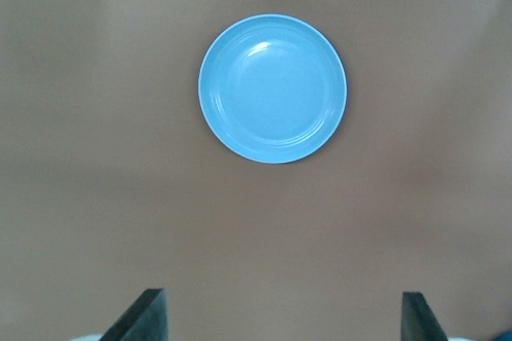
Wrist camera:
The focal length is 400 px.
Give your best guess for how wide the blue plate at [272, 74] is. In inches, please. 7.8 inches.
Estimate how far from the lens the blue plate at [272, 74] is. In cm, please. 54.6 centimetres.
